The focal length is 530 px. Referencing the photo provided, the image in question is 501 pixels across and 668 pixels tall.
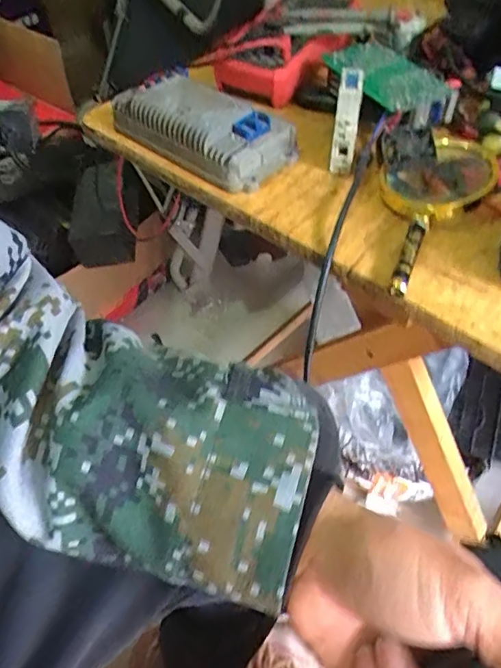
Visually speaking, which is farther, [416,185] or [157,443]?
[416,185]

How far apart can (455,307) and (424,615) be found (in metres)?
0.213

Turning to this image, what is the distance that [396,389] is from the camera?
0.619 m

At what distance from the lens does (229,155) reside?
0.428 meters

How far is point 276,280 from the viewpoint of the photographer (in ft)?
3.798

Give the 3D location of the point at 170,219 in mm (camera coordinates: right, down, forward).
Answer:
(-133, -192, 892)

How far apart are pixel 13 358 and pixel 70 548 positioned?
110 millimetres

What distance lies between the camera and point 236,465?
263 mm

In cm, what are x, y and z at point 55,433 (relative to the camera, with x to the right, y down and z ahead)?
(-10.0, 5.1, 27.3)

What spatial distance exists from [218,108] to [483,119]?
0.245 meters

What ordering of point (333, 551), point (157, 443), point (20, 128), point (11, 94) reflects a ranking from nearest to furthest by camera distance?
point (333, 551)
point (157, 443)
point (20, 128)
point (11, 94)

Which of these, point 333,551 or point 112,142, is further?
point 112,142

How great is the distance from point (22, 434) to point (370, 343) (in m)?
0.377

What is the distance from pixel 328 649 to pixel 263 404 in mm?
118

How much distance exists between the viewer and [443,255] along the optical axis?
0.409 m

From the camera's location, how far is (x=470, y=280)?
388 mm

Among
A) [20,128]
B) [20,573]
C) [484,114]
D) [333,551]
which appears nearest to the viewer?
[333,551]

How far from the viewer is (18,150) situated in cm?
80.4

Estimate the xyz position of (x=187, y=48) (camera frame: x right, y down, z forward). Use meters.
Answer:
(-0.090, -0.409, 0.766)

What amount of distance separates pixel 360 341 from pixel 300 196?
7.73 inches

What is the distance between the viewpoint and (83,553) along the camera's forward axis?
291mm

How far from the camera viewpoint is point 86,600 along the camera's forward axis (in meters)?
0.324

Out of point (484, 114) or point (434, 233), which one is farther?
point (484, 114)
